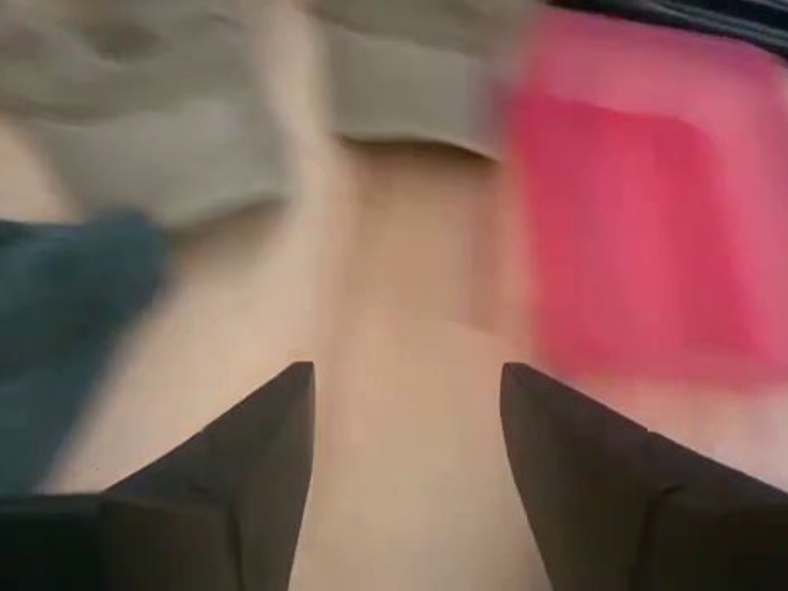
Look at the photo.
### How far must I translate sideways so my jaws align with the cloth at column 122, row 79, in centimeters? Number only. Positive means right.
-15.2

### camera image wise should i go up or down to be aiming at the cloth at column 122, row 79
up

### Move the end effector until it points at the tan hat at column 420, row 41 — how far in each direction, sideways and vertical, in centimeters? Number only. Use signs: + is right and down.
(2.6, -8.7)

